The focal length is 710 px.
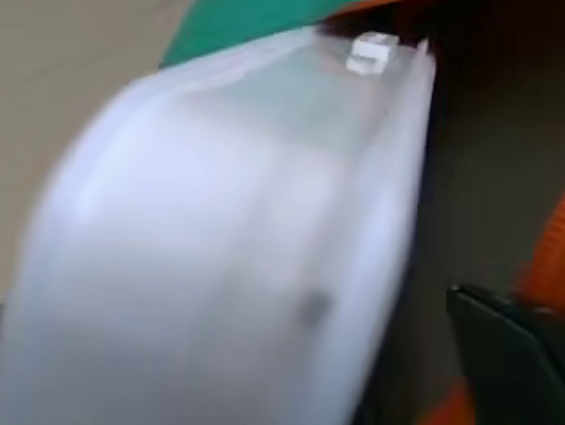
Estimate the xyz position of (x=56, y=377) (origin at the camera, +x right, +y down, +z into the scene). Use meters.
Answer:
(-0.025, 0.018, 0.075)

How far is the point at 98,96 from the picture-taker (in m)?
0.526

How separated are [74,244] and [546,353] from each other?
0.060m

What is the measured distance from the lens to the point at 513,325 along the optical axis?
0.330 feet

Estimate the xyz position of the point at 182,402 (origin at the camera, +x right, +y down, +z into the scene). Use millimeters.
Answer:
(-11, 21, 78)

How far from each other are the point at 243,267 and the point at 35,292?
0.92 inches

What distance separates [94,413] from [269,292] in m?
0.024

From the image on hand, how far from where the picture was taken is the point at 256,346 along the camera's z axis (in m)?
0.079

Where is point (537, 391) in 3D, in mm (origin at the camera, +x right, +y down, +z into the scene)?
(31, 22, 91)

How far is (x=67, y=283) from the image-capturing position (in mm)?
75

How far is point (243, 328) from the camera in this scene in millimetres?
79

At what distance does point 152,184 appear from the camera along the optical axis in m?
0.081

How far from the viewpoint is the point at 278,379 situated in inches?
3.16

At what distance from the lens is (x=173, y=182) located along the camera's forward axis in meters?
0.082

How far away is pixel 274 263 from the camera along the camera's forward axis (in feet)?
0.265
